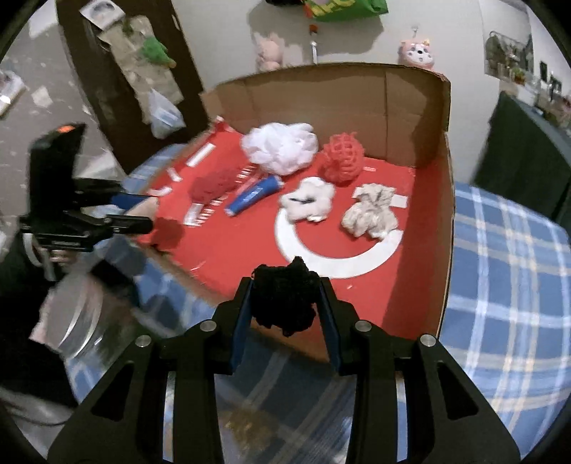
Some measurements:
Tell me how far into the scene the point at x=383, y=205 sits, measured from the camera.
20.6 cm
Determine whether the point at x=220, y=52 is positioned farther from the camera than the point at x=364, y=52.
yep
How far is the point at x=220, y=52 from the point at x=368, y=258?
152.6 cm
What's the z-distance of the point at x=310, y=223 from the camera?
23.6 cm
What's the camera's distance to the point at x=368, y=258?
19.2 cm
